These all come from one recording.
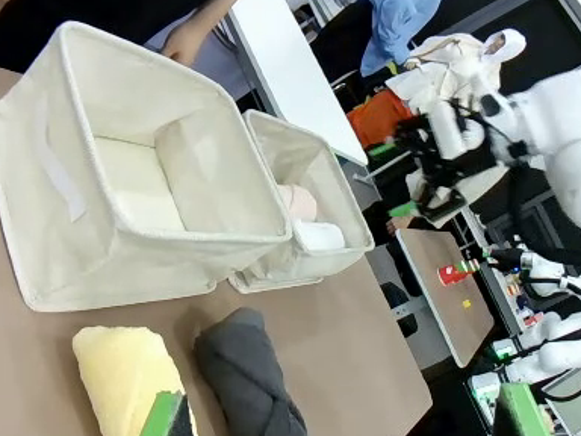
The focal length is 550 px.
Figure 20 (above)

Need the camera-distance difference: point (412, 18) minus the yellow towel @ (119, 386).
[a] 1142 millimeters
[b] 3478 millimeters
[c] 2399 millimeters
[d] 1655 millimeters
d
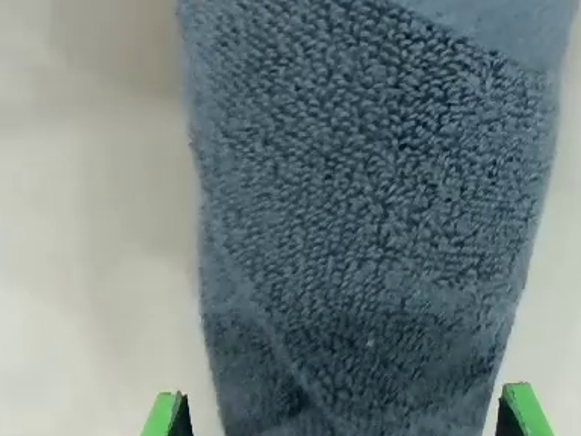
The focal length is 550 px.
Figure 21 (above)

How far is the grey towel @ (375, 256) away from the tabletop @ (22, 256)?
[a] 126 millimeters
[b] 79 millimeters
a
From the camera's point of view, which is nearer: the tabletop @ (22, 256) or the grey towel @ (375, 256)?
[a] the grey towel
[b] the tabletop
a
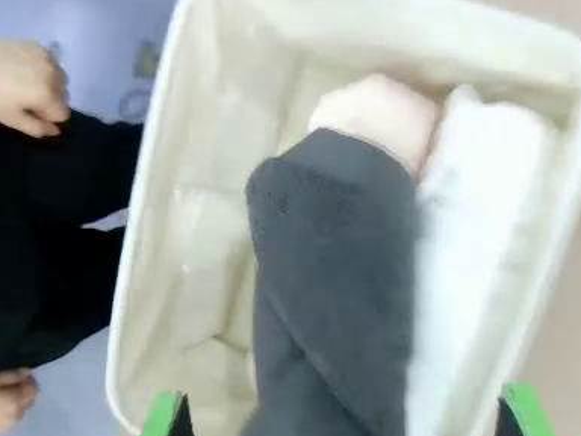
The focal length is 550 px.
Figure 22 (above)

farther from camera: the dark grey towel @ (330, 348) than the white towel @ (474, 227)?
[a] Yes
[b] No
b
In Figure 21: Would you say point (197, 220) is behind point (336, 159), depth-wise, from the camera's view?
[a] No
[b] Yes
b
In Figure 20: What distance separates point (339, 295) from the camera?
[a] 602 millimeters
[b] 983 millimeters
b
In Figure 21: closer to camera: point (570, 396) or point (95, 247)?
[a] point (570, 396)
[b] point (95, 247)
b
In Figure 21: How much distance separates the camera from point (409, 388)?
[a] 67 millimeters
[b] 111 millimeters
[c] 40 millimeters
b
